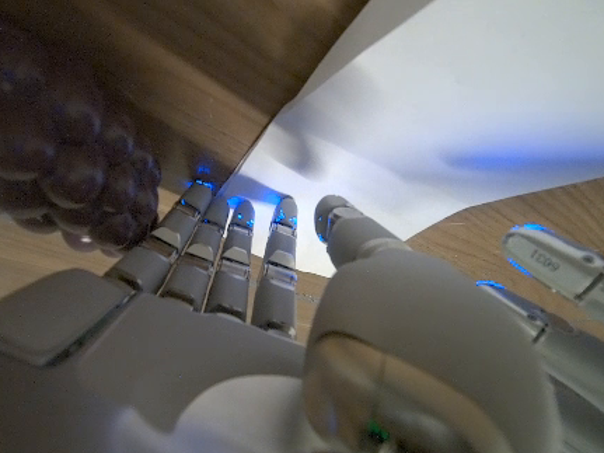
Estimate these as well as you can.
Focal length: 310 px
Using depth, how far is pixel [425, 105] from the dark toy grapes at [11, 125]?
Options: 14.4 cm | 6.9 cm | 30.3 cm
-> 14.4 cm
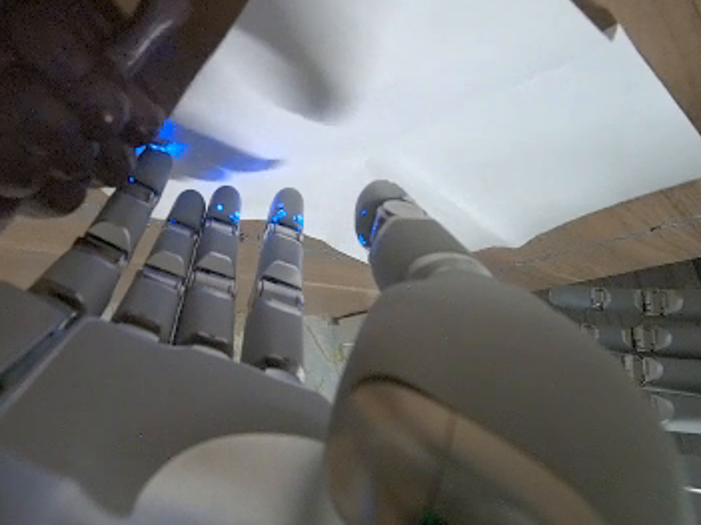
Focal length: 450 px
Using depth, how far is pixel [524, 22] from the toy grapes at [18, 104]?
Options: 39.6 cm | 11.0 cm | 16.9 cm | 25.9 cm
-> 16.9 cm
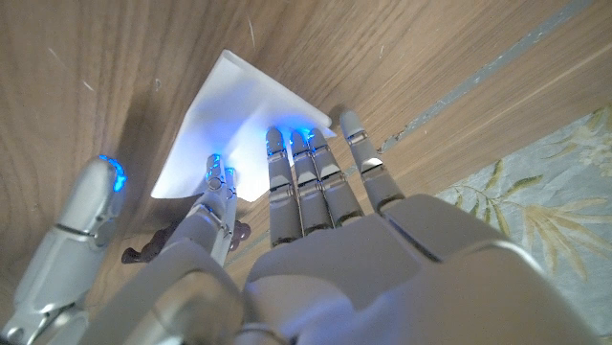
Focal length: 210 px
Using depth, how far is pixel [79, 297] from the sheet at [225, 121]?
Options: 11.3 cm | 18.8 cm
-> 11.3 cm
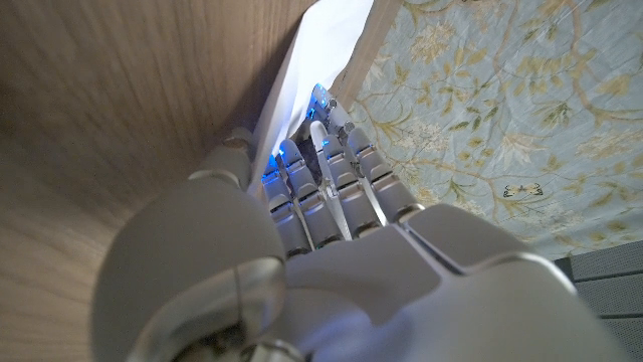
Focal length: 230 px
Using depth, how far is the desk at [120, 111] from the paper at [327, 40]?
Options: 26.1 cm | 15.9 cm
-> 15.9 cm
